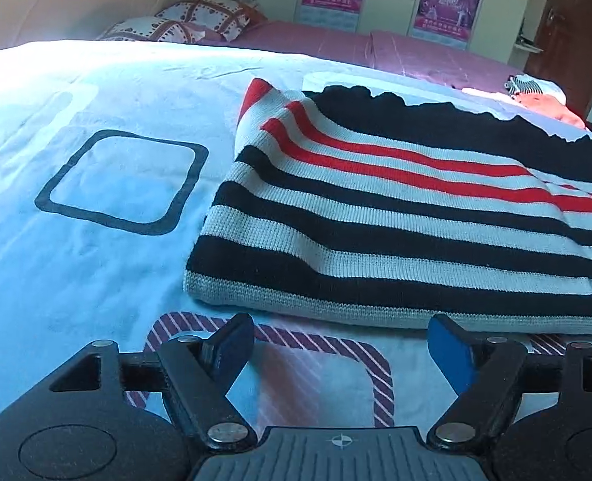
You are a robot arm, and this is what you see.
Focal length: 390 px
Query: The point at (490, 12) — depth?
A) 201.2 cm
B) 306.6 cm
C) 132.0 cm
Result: A
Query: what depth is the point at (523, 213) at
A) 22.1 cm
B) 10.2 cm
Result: A
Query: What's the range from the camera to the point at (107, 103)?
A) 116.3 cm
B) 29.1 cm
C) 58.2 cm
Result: B
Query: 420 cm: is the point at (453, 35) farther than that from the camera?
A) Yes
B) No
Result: B
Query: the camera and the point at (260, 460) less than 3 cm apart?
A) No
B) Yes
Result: A
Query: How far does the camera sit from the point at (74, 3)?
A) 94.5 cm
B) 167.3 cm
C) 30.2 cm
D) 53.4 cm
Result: A
